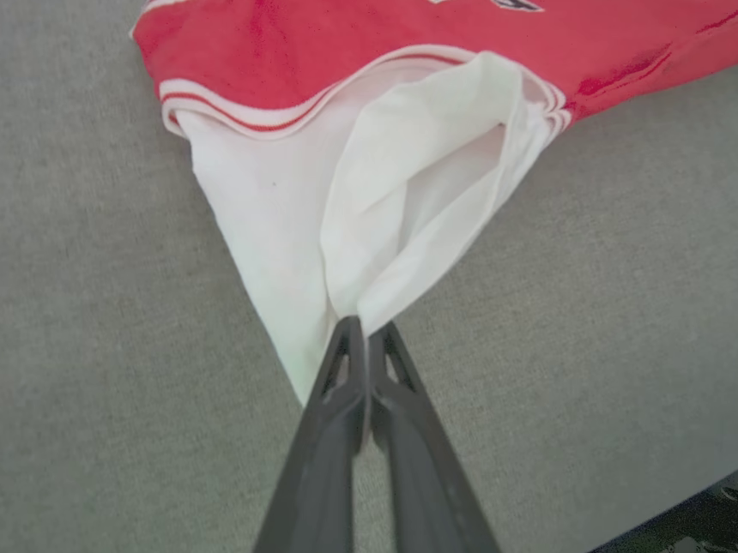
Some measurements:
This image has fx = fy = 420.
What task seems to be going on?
The gripper seems to be handling a piece of clothing, perhaps to fold or straighten it.
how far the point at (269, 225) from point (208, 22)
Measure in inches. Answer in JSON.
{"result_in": 4.2}
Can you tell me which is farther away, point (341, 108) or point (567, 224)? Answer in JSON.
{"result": "point (567, 224)"}
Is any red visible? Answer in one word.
Yes
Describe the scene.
A red and white garment lies crumpled on a plain grey surface. A dark two-fingered gripper reaches in from the bottom and holds part of the white fabric. A dark area is visible in the bottom right corner.
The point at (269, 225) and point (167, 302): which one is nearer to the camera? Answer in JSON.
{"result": "point at (269, 225)"}
